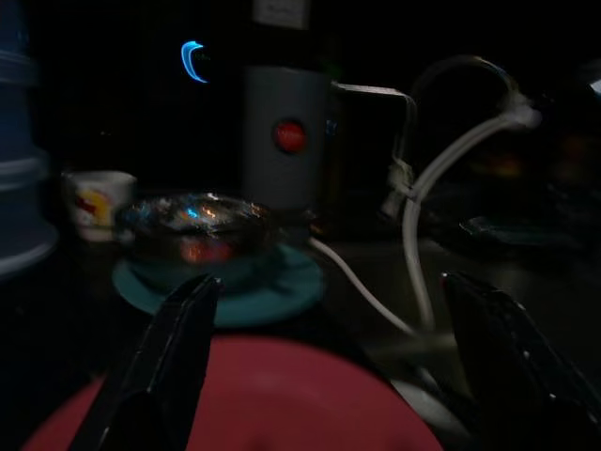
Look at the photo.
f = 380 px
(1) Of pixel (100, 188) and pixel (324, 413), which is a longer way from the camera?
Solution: pixel (100, 188)
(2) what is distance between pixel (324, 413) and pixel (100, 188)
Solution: 39.9 centimetres
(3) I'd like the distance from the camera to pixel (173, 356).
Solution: 7.3 centimetres
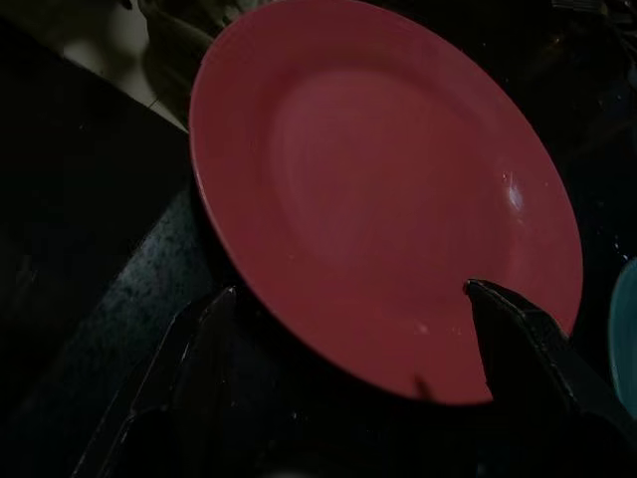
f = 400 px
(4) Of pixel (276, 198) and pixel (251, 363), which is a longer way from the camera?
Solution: pixel (276, 198)
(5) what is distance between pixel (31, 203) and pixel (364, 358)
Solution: 12.4 centimetres
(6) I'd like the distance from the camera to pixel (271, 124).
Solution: 17.4 centimetres
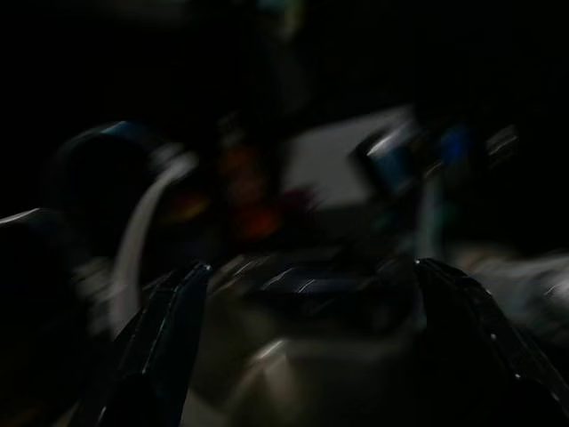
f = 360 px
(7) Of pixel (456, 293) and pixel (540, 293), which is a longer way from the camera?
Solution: pixel (540, 293)
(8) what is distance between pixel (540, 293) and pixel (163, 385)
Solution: 28.6 centimetres
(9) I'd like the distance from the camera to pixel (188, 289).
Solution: 8.9 centimetres
